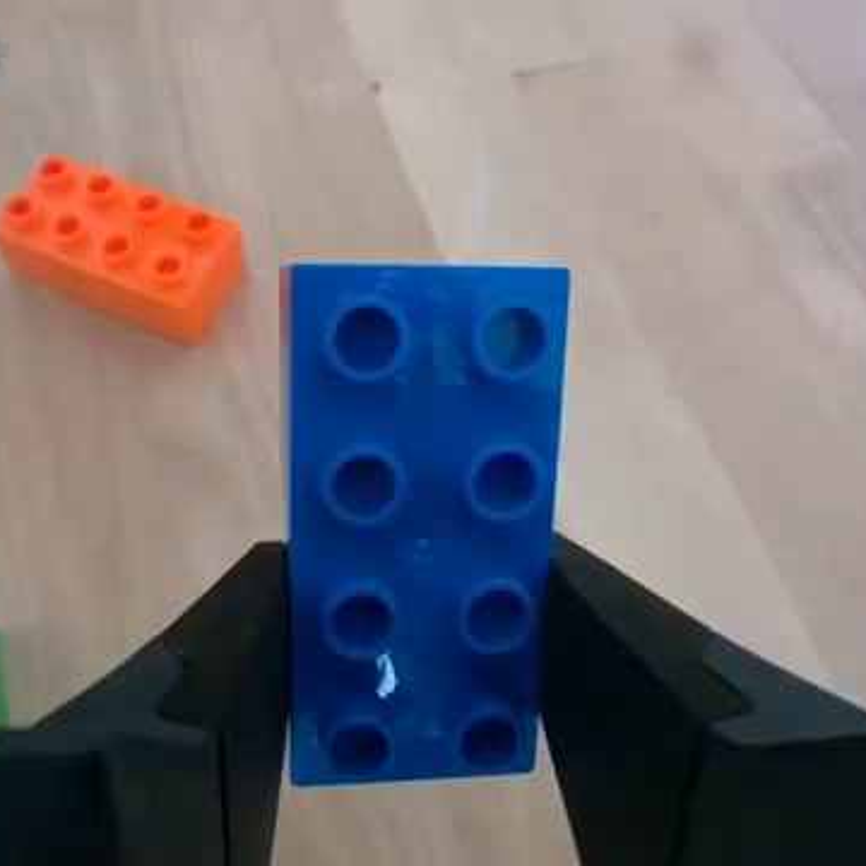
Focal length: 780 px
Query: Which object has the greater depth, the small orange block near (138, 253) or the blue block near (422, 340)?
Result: The small orange block
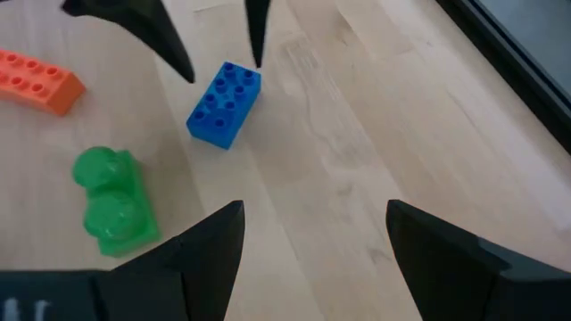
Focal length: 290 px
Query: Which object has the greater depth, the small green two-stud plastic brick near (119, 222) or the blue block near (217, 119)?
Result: The blue block
